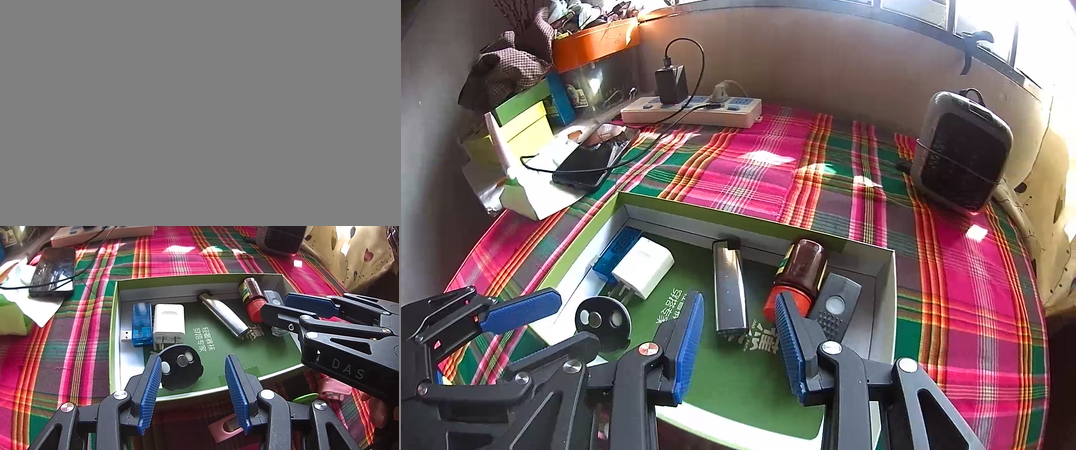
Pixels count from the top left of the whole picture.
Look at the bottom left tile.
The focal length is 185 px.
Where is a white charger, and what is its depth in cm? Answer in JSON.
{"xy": [169, 323], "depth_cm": 18.8}
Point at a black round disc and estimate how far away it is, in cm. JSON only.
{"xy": [182, 370], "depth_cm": 15.6}
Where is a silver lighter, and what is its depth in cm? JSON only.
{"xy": [222, 315], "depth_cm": 21.8}
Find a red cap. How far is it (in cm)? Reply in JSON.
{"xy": [255, 311], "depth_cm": 21.2}
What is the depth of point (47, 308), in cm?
19.0
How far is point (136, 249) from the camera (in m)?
0.328
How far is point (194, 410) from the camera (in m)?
0.148
